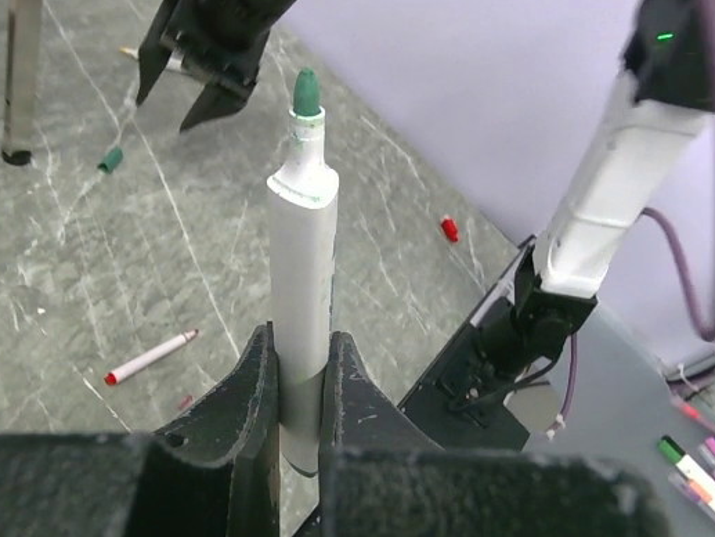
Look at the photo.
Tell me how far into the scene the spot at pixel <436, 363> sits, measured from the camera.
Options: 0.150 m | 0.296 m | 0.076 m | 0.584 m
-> 0.584 m
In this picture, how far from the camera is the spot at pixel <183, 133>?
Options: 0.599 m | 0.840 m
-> 0.599 m
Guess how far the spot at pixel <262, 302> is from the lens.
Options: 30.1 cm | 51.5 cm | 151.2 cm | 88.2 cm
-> 51.5 cm
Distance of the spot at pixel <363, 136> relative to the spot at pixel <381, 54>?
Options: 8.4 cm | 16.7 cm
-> 16.7 cm
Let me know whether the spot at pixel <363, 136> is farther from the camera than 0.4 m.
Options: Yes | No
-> Yes
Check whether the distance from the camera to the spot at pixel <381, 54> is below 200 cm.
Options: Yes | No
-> Yes
